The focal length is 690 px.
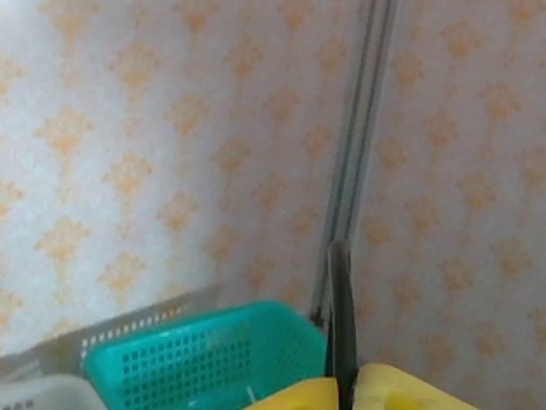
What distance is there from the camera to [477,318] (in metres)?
0.903

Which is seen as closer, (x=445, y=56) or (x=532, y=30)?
(x=532, y=30)

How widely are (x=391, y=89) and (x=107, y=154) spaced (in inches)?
15.68

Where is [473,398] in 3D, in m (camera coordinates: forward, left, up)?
(0.933, -0.275, -0.264)

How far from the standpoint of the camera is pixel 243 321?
880 mm

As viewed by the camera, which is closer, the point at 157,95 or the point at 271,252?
the point at 157,95

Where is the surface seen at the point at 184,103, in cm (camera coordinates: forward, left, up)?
(78.2, 9.9, 11.5)

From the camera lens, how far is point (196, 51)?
0.764 metres

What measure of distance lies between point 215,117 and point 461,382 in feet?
1.622

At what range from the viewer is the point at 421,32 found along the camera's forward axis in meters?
0.872

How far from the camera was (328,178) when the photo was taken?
1.006 m

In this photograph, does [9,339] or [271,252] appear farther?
[271,252]

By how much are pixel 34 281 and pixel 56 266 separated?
0.088ft

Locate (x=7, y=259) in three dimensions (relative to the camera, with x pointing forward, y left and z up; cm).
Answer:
(72.1, 26.2, -5.2)

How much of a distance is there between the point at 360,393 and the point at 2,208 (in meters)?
0.669

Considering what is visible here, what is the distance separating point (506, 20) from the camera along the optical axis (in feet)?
2.554

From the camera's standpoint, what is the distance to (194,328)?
33.22 inches

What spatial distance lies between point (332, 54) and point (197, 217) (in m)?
0.275

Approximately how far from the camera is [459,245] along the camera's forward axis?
0.898 m

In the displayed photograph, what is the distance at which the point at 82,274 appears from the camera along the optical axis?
2.595ft

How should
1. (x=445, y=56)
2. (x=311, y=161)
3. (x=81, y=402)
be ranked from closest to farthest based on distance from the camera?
1. (x=81, y=402)
2. (x=445, y=56)
3. (x=311, y=161)

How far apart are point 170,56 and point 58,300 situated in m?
0.292

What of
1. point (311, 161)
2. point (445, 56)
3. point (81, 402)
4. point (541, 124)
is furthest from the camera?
point (311, 161)
